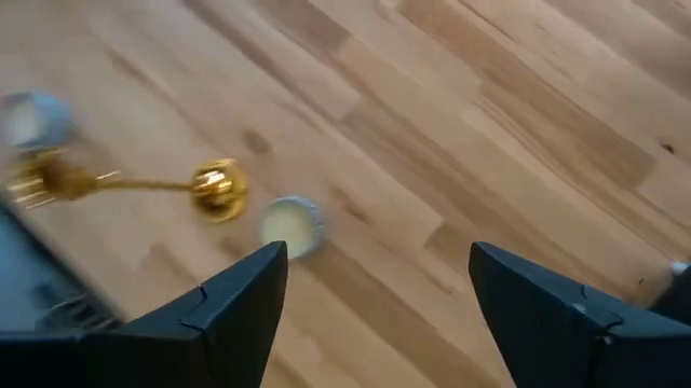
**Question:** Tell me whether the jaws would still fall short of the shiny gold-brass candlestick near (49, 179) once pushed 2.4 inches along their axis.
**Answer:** Yep

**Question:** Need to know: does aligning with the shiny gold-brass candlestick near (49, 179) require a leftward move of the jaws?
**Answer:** Yep

